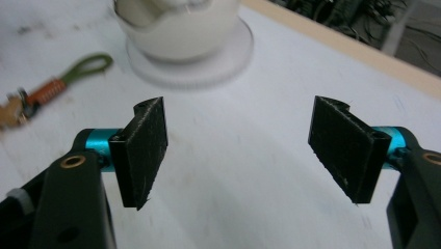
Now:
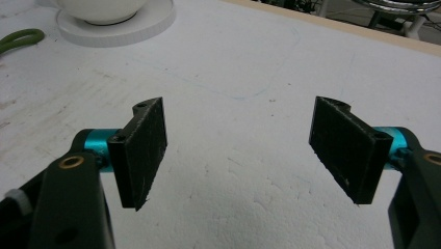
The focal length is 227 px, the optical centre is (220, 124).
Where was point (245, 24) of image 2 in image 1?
[334, 81]
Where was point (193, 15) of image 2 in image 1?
[273, 55]
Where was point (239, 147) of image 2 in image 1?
out of view
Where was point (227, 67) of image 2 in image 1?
[309, 151]
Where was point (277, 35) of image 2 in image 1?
[373, 107]
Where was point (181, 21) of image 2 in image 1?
[258, 63]
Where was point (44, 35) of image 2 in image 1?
[112, 61]
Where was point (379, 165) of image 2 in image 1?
on the gripper
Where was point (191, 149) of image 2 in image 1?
out of view
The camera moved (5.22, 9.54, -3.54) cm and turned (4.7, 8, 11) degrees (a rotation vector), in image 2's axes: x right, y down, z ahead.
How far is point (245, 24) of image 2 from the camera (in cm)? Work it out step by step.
In image 1: (334, 81)
Lens distortion: small
Corrected for the turn = (334, 81) rotated by (-4.7, -8, -11) degrees = (288, 85)
Parallax in y = 85 - 24 = 61 px
Pixels from centre = 85 - 124 = -39 px
Depth = (focal length * move down - pixels from centre * move ahead) / parallax = (227 * 9.54 - (-39) * (-3.54)) / 61 = (2165.58 - 138.06) / 61 = 2027.52 / 61 = 33.2 cm
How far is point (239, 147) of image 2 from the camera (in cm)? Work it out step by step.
In image 1: out of view, so can't triangulate
Depth by eye ~ 19.1 cm
